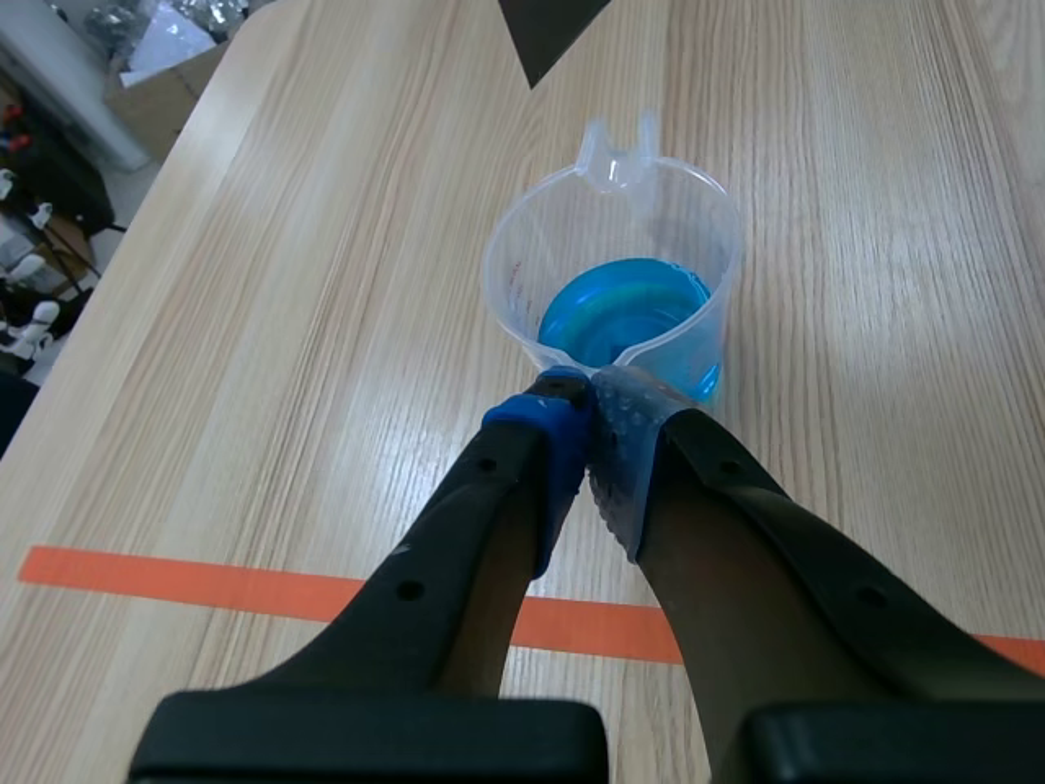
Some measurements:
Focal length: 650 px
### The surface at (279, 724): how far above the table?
8.4in

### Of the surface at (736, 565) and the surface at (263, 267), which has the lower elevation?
the surface at (263, 267)

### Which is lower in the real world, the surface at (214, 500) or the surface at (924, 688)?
the surface at (214, 500)

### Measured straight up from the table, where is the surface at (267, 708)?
8.4in

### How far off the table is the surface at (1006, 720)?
7.9in

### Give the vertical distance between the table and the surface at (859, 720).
8.0in

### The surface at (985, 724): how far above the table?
7.9in

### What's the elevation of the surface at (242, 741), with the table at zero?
8.4in

